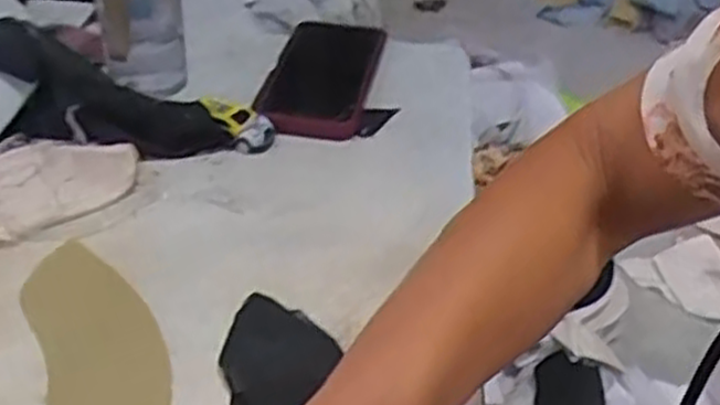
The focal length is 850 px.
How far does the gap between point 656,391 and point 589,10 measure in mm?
1009

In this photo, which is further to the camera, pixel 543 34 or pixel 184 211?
pixel 543 34

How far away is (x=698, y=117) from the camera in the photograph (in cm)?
30.8

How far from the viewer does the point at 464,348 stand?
0.315 meters

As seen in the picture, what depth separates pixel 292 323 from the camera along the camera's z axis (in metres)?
0.441

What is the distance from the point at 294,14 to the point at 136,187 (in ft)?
3.369

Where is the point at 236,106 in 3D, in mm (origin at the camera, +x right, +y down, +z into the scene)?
(-89, -70, 616)

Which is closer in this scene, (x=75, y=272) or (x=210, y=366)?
(x=210, y=366)

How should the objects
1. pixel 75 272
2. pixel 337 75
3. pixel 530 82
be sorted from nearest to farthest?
1. pixel 75 272
2. pixel 337 75
3. pixel 530 82

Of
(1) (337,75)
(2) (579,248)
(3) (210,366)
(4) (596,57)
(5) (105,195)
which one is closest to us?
(2) (579,248)

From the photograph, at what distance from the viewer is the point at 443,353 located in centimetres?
30.5

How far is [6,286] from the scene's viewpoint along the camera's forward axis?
482 mm

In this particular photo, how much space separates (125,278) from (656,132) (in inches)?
11.94

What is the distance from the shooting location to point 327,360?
1.402 feet

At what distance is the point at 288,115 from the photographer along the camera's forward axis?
615 mm

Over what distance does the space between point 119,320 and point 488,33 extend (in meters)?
1.456

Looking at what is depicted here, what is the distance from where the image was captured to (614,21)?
1.746 m

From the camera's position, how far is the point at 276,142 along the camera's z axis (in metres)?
0.602

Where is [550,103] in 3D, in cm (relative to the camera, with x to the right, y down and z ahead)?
(30.4, -15.9, 135.9)

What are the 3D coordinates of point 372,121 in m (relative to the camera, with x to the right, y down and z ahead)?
(0.009, -0.060, 0.629)

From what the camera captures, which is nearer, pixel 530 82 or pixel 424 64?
pixel 424 64

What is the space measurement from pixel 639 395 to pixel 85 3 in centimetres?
69.9

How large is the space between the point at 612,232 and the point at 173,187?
295 mm
